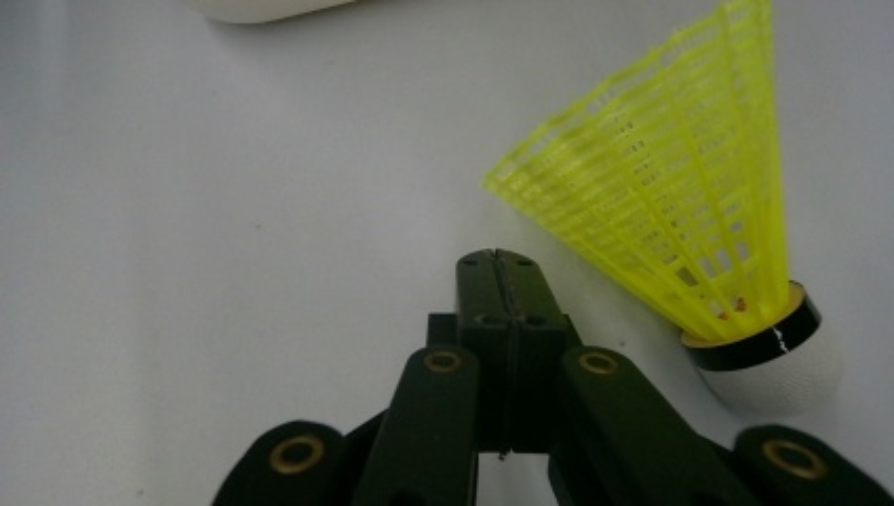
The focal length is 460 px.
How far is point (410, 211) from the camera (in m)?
0.131
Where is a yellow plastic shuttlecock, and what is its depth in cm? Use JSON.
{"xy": [694, 226], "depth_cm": 8.8}
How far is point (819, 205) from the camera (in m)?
0.124
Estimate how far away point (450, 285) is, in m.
0.124
